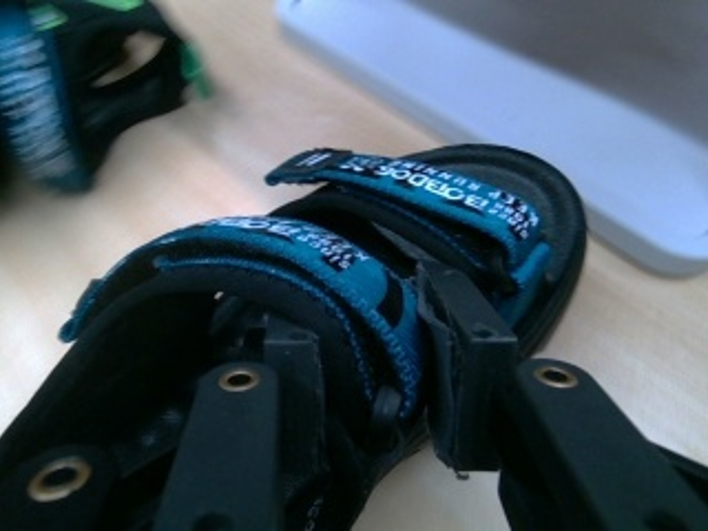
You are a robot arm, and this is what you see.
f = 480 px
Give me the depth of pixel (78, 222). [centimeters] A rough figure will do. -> About 20 cm.
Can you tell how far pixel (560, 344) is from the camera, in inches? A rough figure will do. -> About 7 in.
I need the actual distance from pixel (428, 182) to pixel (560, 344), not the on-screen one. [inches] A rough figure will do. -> About 4 in.
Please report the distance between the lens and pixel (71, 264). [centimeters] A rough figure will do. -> About 19 cm.
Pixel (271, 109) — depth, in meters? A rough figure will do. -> About 0.23 m.
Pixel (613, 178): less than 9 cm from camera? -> No.
